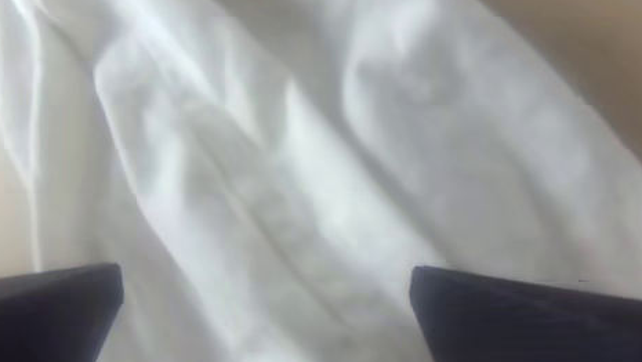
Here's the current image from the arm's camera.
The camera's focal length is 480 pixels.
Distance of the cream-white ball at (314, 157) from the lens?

This photo doesn't show any cream-white ball.

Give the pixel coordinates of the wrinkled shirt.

(269, 184)

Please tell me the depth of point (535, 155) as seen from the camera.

14.7 centimeters.

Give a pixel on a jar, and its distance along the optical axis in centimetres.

I can't see the jar here.

